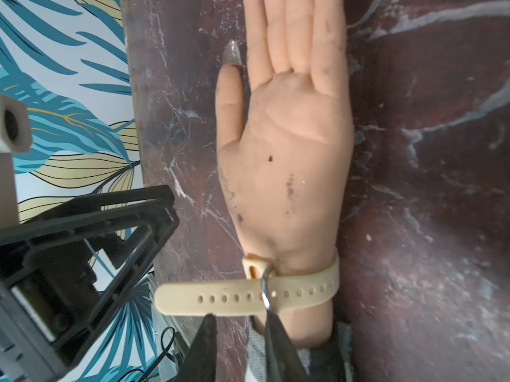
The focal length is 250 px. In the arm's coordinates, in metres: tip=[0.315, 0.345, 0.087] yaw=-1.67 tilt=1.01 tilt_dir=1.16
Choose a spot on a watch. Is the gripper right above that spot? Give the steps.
Watch: at (296, 292)
Spot straight below the gripper: (312, 290)
Offset right in the picture ≈ -0.003 m
Offset up in the picture ≈ -0.001 m
Picture right, in the arm's axes = (cos(yaw), sin(yaw)) = (cos(-1.67), sin(-1.67)) = (-0.099, -0.995)
Picture up, in the arm's axes = (-sin(yaw), cos(yaw)) = (0.995, -0.099)
Move = offset right × picture right + offset up × picture up = -0.003 × (-0.099, -0.995) + (-0.001) × (0.995, -0.099) = (-0.001, 0.003) m
Target = tip + move = (0.315, 0.345) + (-0.001, 0.003) = (0.314, 0.348) m
Length of the move = √((-0.001)² + 0.003²) = 0.003 m
Lined up (within 0.02 m)? 0.003 < 0.02, so yes
